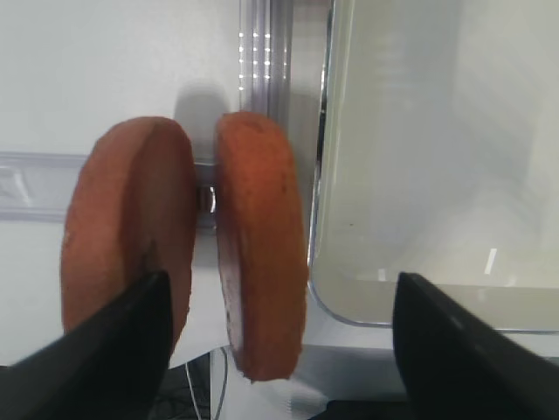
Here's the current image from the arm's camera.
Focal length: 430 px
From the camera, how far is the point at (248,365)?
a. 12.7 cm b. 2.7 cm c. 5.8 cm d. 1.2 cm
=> a
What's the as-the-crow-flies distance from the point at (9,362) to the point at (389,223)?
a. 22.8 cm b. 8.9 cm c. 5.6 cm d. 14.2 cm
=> a
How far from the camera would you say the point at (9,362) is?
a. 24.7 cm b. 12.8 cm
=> a
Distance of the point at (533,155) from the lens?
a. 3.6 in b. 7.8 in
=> b
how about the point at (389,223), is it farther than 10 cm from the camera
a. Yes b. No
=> a
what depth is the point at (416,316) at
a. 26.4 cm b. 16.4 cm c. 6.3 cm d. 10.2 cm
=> d
